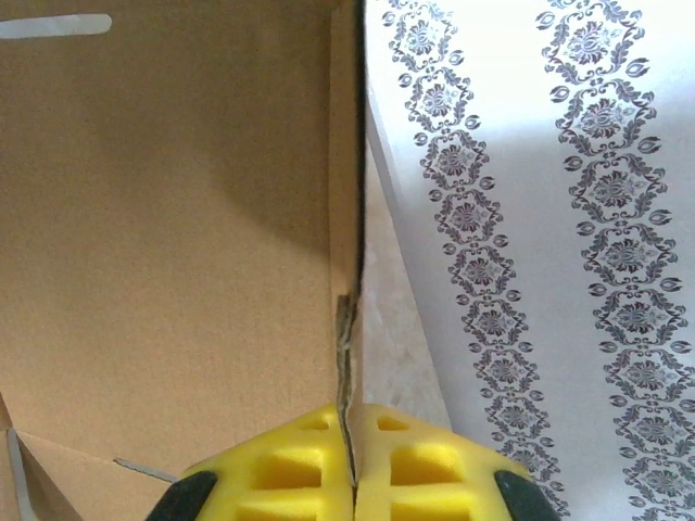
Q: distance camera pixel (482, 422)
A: About 0.513 m
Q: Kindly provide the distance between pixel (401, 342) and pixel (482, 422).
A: About 0.168 m
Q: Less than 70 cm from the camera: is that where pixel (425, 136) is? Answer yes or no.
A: Yes
